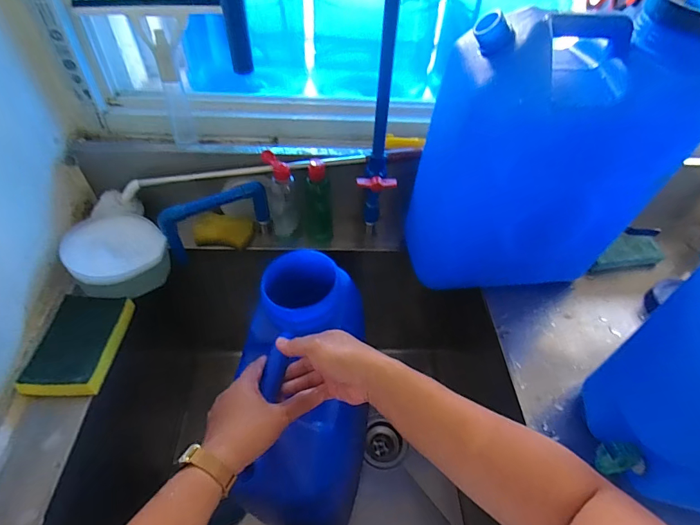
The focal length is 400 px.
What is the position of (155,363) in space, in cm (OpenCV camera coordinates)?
(-42.2, 21.9, 88.0)

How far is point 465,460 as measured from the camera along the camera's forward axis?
361 mm

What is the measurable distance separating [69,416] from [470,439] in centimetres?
50.8

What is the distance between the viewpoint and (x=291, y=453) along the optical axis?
0.462 meters

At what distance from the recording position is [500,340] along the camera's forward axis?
0.659 meters

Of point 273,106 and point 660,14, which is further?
point 273,106

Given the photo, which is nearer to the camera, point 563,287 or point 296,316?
point 296,316

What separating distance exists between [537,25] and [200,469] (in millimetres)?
542

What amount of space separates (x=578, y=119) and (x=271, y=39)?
71.0cm

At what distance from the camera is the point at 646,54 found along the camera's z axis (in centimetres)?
45.2

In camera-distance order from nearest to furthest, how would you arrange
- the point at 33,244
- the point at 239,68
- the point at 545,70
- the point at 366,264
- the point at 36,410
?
1. the point at 239,68
2. the point at 545,70
3. the point at 36,410
4. the point at 33,244
5. the point at 366,264

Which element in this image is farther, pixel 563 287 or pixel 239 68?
pixel 563 287

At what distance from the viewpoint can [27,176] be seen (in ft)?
2.019

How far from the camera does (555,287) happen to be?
0.731 meters

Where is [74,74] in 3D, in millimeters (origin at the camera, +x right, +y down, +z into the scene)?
(-457, -313, 676)

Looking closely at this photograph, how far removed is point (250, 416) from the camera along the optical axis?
401 millimetres

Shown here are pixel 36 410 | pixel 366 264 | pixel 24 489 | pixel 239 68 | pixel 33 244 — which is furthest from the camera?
pixel 366 264

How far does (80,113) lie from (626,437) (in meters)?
0.964

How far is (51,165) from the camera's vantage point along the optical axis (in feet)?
2.220

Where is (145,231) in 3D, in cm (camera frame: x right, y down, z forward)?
(-34.0, -5.2, 67.2)

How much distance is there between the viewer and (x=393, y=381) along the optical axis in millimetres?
388

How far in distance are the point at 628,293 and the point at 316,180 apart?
62.9 centimetres

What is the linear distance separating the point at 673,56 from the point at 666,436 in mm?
417
